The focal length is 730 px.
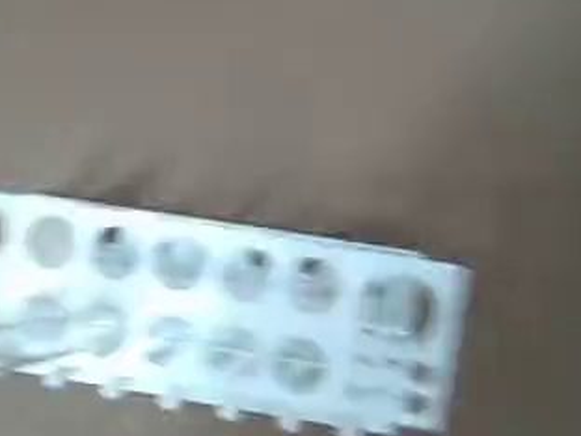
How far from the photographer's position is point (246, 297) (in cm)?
30.6

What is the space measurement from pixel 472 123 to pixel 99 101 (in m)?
0.207

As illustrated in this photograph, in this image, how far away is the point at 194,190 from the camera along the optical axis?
0.404 metres

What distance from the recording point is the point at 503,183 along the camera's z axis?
1.327 ft

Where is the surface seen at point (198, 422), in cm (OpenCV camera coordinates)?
(-5.3, 11.6, 40.4)

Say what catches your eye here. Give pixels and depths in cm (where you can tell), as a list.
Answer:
- white test tube rack (196,312): 30.5 cm
- thin clear tube (0,345)

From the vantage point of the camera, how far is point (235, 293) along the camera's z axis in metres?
0.306

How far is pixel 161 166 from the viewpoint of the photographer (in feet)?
1.328

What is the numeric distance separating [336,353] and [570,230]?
172mm

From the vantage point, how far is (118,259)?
0.306 m

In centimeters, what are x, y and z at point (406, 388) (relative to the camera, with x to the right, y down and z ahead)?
(4.8, 7.2, 30.7)

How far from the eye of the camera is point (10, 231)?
1.001 ft

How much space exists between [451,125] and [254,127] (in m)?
0.108

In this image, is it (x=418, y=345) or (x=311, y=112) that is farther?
(x=311, y=112)

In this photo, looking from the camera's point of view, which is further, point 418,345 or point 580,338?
point 580,338

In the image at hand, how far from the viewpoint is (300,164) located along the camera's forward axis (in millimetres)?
405

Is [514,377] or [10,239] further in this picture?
[514,377]

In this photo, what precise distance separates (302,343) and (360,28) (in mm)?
189
